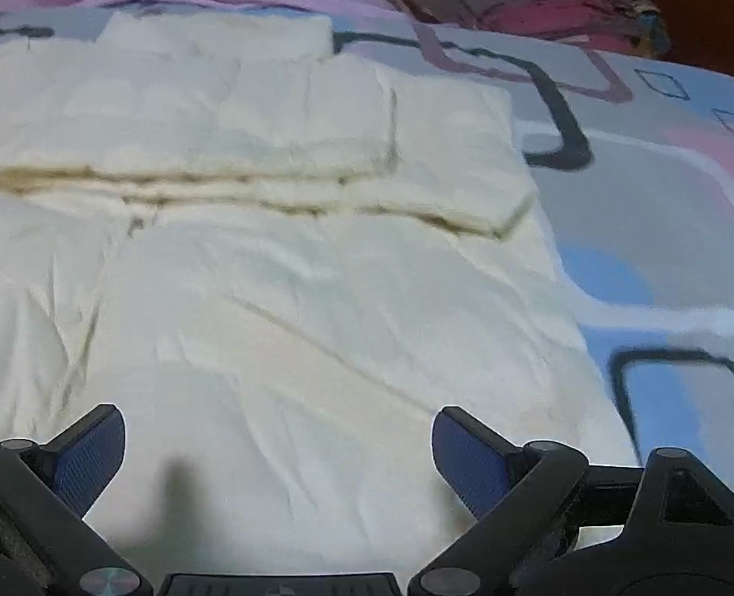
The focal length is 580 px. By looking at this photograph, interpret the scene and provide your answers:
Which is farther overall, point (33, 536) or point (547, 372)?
point (547, 372)

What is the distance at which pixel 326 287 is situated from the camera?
26.3cm

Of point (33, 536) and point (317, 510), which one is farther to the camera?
point (317, 510)

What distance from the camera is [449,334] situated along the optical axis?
25.6 centimetres

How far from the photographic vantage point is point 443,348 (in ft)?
0.82

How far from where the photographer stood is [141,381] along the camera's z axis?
0.21 metres

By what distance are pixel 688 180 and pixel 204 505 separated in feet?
1.59

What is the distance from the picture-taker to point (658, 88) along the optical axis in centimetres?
62.8

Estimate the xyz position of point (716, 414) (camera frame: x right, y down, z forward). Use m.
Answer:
(0.196, 0.065, 0.277)

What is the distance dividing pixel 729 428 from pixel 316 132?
0.30 m

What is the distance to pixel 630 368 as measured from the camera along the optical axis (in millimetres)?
293

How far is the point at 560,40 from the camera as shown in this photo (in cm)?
127.4

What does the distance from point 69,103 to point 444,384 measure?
1.023ft

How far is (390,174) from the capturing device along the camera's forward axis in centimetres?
33.7

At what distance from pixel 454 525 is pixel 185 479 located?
97mm

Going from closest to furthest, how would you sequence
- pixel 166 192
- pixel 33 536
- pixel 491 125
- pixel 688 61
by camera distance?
pixel 33 536 → pixel 166 192 → pixel 491 125 → pixel 688 61

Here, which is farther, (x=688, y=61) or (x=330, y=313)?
(x=688, y=61)

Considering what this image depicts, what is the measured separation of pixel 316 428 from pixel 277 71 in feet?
0.93

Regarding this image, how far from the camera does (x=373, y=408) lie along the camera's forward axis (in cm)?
22.7

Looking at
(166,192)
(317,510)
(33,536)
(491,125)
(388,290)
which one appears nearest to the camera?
(33,536)

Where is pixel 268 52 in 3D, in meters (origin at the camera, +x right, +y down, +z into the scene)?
(-0.079, -0.209, 0.458)

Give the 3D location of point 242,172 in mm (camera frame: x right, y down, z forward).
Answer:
(-70, -72, 321)

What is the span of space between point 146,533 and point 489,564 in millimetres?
138
